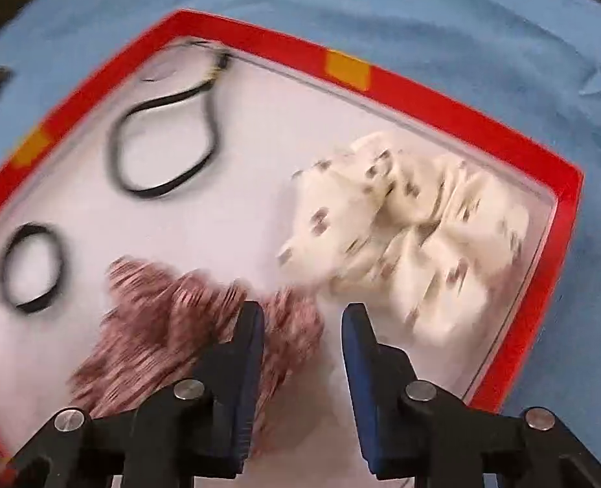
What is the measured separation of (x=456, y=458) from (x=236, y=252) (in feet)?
0.41

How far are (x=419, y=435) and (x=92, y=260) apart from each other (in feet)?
0.54

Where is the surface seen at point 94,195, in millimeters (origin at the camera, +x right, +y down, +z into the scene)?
(-110, -24, 192)

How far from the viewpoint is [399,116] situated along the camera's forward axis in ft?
0.60

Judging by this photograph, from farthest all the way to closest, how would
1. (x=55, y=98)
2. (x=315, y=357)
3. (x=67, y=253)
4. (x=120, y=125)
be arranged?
1. (x=55, y=98)
2. (x=120, y=125)
3. (x=67, y=253)
4. (x=315, y=357)

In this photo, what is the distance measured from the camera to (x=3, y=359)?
6.22 inches

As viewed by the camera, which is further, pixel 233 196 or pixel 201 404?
pixel 233 196

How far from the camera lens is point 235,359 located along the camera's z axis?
8.9 centimetres

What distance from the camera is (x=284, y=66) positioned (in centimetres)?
20.9

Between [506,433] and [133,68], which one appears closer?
[506,433]

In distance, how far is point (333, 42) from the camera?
221 mm

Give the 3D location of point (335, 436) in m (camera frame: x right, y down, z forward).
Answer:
(0.013, 0.071, 0.133)

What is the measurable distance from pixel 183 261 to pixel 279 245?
0.04 m

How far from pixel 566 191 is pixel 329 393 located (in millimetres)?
131

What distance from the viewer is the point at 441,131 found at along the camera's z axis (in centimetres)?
17.5

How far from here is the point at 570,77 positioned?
0.19 metres

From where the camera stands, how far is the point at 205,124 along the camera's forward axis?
0.659ft
